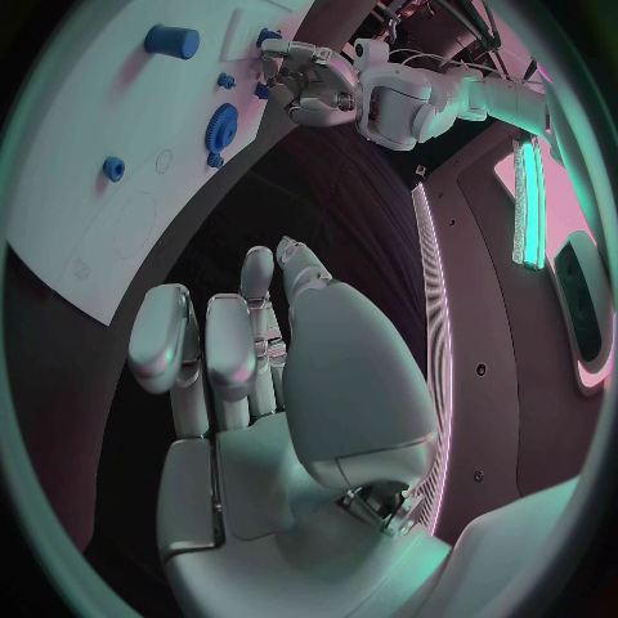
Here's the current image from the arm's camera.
The gear at <222, 128> appears at a camera distance of 7 in.
The surface at <331, 174> sits 42 in from the camera.
The range from the camera to the surface at <426, 339> is 52 in.
From the viewpoint of this photo, the surface at <404, 222> is 67 in away.
